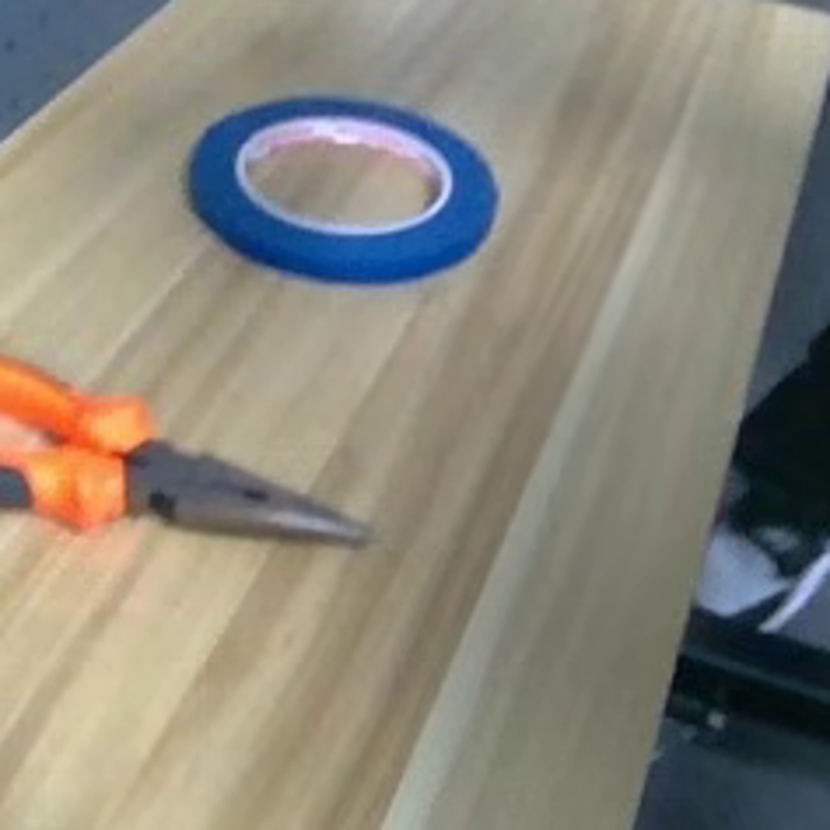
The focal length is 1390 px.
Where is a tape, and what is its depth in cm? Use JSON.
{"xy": [299, 243], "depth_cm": 47.7}
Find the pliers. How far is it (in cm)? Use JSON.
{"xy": [106, 467], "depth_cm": 38.6}
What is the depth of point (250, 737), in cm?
33.5
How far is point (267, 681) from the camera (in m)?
0.348
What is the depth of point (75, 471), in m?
0.382
